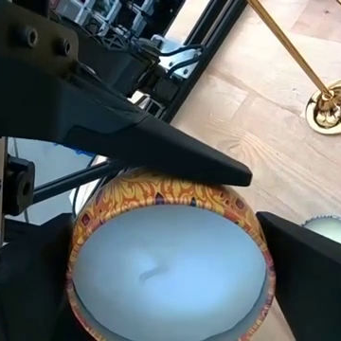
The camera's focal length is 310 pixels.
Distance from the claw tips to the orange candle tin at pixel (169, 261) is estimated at 20 millimeters.
